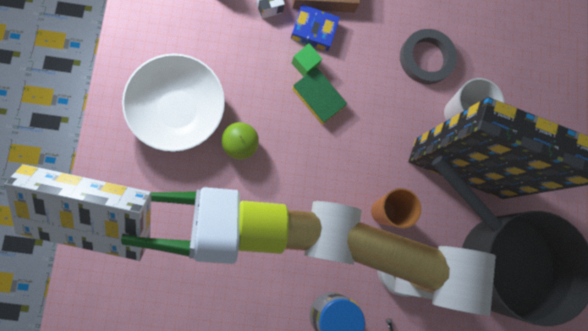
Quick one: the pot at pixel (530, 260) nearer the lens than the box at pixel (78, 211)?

No

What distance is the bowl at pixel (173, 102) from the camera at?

97.6 cm

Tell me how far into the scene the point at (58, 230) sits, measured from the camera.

64.3 cm

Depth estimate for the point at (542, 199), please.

104.4 cm

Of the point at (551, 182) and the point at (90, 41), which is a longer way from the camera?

The point at (90, 41)

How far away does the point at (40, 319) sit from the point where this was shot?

162.6 cm

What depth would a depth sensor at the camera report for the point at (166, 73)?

96.6 cm

